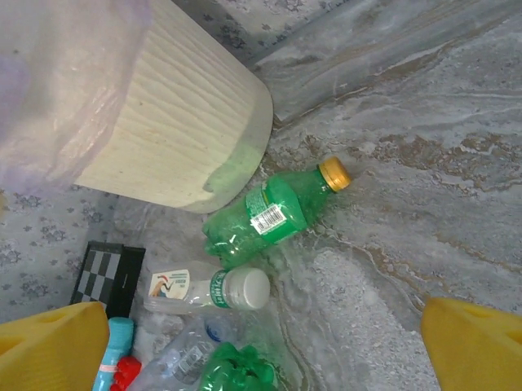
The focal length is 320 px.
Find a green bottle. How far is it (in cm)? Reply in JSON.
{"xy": [278, 209], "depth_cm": 28.6}
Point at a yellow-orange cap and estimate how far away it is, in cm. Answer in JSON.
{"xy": [334, 173], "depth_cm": 28.0}
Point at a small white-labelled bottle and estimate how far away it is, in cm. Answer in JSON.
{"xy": [194, 287], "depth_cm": 33.2}
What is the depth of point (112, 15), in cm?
24.6
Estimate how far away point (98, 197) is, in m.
0.749
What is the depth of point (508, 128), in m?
0.222
